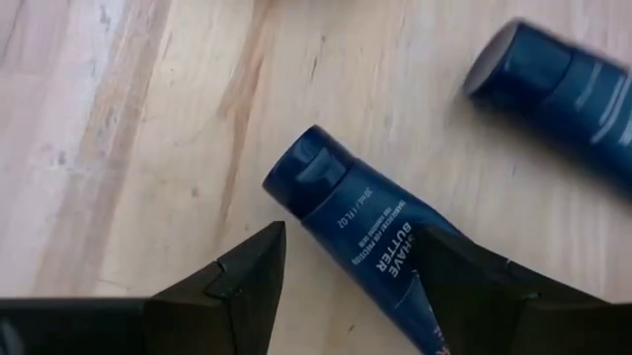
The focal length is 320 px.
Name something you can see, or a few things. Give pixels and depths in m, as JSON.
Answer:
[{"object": "dark blue tube", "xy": [375, 232], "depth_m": 0.089}]

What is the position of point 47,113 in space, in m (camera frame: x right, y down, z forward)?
(-0.094, -0.023, 0.111)

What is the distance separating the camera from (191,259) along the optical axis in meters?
0.106

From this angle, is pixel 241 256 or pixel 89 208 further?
pixel 89 208

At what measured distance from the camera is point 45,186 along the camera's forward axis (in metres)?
0.110

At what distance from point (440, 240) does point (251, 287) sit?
51 mm

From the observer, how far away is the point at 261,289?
7.6 centimetres

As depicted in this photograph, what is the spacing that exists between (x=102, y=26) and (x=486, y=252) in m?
0.141

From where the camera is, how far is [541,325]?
5.3 centimetres

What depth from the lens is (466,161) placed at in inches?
3.95

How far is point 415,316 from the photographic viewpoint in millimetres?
90

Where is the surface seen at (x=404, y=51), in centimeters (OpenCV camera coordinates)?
(2.8, -4.1, 10.3)

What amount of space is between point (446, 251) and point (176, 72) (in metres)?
0.101

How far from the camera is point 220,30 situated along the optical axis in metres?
0.107

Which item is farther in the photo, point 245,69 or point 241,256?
point 245,69

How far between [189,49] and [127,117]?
0.103ft

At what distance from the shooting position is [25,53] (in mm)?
112
